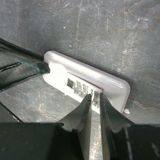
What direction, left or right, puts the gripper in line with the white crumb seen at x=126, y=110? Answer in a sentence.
In this image, the white crumb seen at x=126, y=110 sits on the gripper's right.
